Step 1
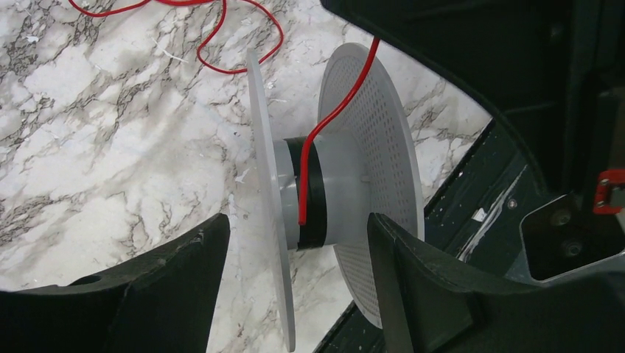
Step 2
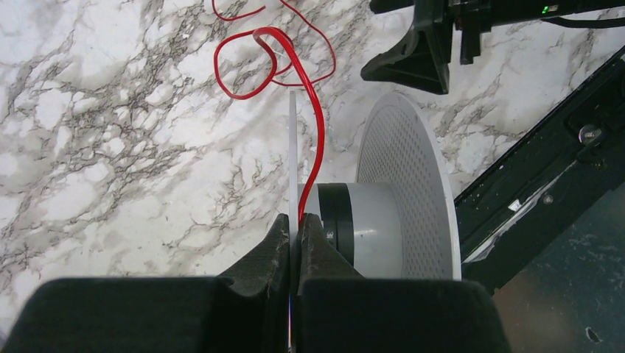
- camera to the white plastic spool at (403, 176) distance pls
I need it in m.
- Its depth is about 0.171 m.
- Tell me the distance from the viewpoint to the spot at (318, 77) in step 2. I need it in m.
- Estimated at 0.416 m.
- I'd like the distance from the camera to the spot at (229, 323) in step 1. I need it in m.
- 0.319 m.
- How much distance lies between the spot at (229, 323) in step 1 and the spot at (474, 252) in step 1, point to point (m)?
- About 0.284 m.
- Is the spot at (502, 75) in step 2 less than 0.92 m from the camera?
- yes
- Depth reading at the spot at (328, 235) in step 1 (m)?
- Around 0.198 m.
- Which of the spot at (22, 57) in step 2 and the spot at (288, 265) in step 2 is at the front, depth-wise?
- The spot at (288, 265) in step 2 is nearer the lens.
